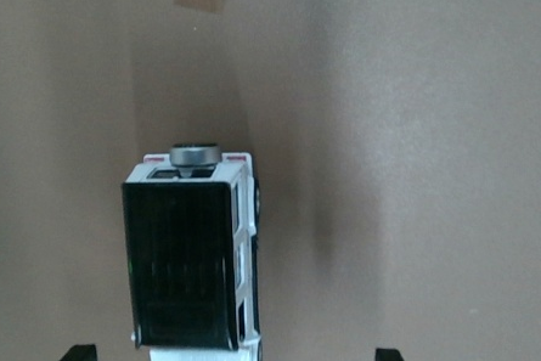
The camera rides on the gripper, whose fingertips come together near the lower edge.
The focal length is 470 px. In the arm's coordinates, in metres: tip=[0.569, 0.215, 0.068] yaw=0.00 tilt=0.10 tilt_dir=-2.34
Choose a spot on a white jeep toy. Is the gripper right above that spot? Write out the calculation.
White jeep toy: pixel (192, 283)
Where the gripper would land: (253, 304)
Error right in the image ≈ -0.023 m
Error up in the image ≈ 0.017 m
Image right, in the arm's axes = (cos(yaw), sin(yaw)) = (cos(0.00), sin(0.00)) = (1.000, 0.000)
Image up, in the arm's axes = (-sin(yaw), cos(yaw)) = (0.000, 1.000)
Move = error right × image right + error up × image up = -0.023 × (1.000, 0.000) + 0.017 × (0.000, 1.000) = (-0.023, 0.017) m
New position = tip + move = (0.569, 0.215) + (-0.023, 0.017) = (0.546, 0.232) m
Distance to move = √((-0.023)² + 0.017²) = 0.029 m
Lined up (within 0.02 m)? 0.029 ≥ 0.02, so no
